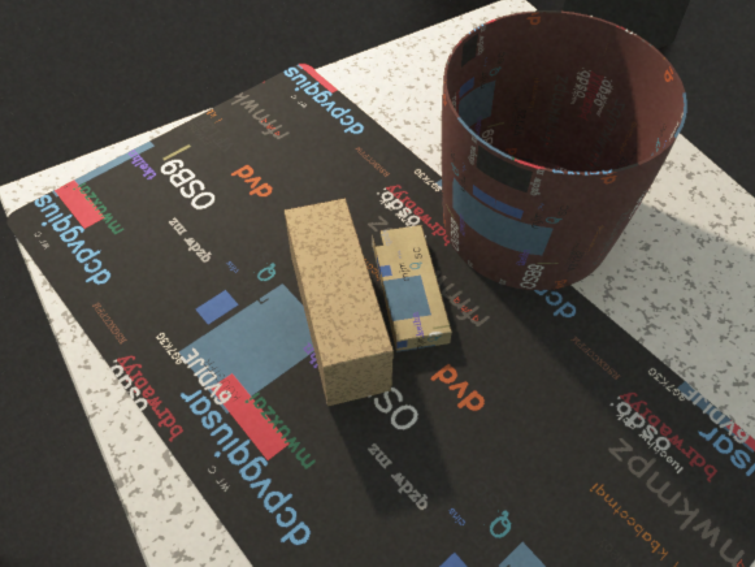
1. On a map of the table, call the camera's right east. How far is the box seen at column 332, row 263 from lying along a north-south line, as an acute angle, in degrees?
15
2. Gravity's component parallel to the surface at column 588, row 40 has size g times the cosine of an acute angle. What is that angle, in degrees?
2
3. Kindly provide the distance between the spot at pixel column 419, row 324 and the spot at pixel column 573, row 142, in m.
0.249
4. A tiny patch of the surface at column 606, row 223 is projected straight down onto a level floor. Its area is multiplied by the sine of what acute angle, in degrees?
4
